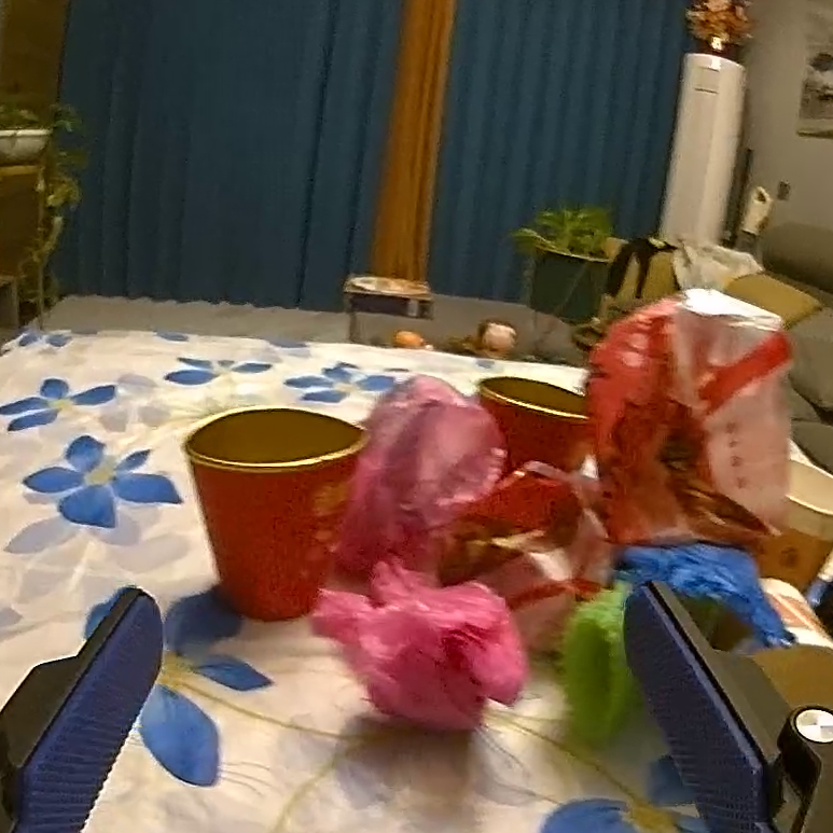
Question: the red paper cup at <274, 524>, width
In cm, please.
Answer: I'd estimate 6.2 cm.

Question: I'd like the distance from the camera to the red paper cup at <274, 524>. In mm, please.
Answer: Close to 265 mm.

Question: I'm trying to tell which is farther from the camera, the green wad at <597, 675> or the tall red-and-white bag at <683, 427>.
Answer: That's the tall red-and-white bag.

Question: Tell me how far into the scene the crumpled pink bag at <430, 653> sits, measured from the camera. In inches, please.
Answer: Roughly 8.7 in from the viewpoint.

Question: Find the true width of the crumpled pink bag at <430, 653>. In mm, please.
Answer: About 60 mm, judging by the image.

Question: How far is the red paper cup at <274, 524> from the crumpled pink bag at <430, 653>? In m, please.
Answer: Roughly 0.086 m.

